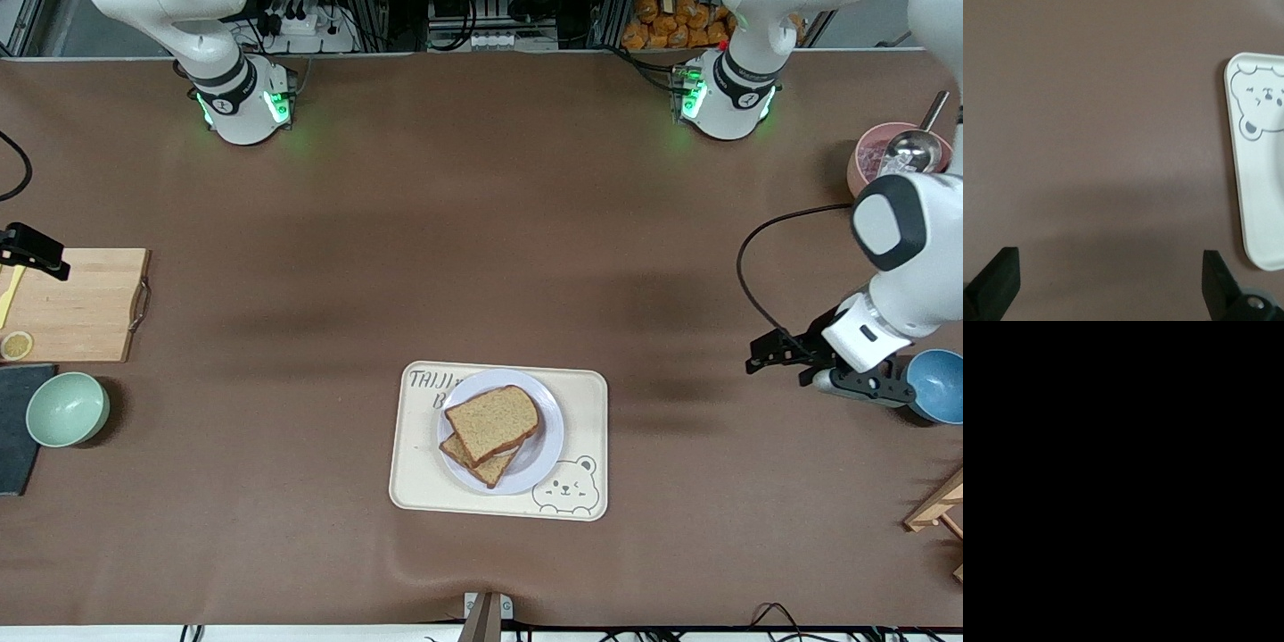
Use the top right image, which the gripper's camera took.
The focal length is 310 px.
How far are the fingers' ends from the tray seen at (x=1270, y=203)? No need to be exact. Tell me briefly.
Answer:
Roughly 29 cm.
